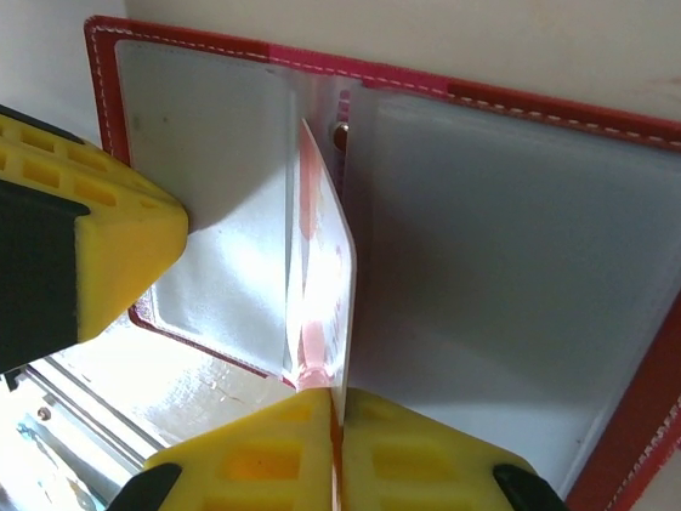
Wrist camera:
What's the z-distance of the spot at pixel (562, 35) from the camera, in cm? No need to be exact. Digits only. 8
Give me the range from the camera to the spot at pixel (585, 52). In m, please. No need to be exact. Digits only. 0.08
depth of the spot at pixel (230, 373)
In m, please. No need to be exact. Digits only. 0.18
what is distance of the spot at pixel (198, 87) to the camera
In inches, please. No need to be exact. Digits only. 5
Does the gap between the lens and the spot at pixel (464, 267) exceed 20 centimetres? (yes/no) No
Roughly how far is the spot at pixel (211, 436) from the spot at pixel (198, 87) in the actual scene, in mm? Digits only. 84
